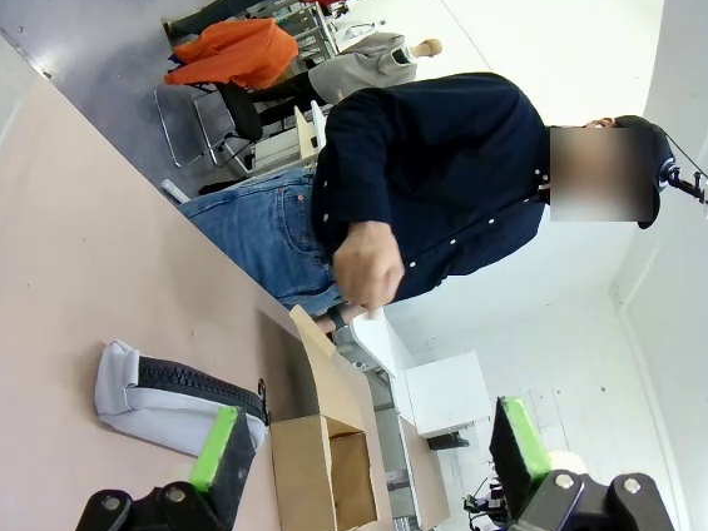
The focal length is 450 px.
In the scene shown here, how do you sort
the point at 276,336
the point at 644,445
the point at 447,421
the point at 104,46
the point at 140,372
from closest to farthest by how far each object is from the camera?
the point at 140,372 < the point at 276,336 < the point at 104,46 < the point at 447,421 < the point at 644,445

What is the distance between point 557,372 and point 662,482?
1290 mm

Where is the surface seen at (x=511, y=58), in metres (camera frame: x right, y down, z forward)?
(0.974, -1.271, 2.473)

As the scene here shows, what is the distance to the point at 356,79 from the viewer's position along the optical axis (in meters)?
2.313

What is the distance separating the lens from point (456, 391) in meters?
2.541

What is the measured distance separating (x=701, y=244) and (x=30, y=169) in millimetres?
2749

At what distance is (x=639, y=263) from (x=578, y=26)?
1656mm

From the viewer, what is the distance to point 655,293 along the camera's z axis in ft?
8.640

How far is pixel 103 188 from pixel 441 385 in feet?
7.917

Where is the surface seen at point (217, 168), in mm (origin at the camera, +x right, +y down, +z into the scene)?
(-824, -591, 2621)

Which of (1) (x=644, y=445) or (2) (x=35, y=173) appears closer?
(2) (x=35, y=173)

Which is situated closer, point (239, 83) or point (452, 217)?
point (452, 217)

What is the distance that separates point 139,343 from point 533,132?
0.767 metres

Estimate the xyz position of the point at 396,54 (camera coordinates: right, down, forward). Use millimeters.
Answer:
(228, -1105, 2195)

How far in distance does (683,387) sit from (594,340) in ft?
3.033

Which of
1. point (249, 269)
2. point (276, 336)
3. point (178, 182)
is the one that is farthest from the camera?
point (178, 182)

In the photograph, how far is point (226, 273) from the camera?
68.8 centimetres

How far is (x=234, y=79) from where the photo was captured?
223.5cm

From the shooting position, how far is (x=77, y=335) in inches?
13.96

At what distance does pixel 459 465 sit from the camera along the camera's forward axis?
314.5 cm

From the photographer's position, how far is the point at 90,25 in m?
1.640

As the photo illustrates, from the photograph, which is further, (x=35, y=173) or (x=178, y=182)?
(x=178, y=182)

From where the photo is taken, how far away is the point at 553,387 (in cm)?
323.2
